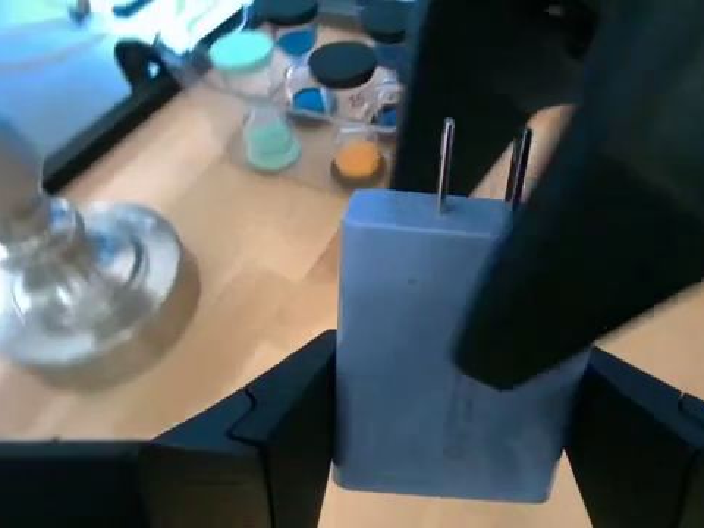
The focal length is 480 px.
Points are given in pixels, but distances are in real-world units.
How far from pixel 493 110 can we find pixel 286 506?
4.05 inches

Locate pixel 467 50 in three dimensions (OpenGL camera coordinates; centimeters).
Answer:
(2.9, 5.3, -11.5)

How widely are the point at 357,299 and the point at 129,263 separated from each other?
0.916ft

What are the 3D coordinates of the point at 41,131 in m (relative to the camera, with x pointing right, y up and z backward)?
(-0.297, 0.128, -0.487)

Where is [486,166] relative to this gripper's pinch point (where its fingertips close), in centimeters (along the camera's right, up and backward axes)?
(1.5, 4.7, -1.9)

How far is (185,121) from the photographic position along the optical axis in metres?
0.476

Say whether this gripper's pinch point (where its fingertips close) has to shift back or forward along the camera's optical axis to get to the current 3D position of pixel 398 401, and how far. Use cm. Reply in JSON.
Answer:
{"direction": "back", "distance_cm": 2.4}

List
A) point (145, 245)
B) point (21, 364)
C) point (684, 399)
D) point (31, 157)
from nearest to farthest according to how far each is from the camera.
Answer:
point (684, 399) < point (31, 157) < point (21, 364) < point (145, 245)

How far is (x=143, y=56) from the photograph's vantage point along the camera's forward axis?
0.498 meters

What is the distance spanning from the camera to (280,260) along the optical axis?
359 mm

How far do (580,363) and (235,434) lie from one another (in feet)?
0.192

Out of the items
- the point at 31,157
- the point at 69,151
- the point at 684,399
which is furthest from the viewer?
the point at 69,151

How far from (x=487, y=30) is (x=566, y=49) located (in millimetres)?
24

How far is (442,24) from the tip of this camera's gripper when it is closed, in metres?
0.078

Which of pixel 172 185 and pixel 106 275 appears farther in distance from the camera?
pixel 172 185

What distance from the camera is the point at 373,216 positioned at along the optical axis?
0.077m

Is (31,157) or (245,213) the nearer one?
(31,157)

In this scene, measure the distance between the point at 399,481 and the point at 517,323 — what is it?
0.148 ft

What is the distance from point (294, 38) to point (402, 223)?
14.02 inches

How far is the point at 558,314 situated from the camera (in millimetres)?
62

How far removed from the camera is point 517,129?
0.125 meters

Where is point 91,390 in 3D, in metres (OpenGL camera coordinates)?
(-0.163, -0.080, -0.314)

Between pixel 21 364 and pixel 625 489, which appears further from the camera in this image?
pixel 21 364

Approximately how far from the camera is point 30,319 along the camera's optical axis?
11.92 inches

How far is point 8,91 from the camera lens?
0.542 metres

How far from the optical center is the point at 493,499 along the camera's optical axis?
0.295ft

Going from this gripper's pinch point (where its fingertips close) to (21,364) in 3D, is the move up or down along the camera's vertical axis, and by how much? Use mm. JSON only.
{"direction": "down", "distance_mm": 39}
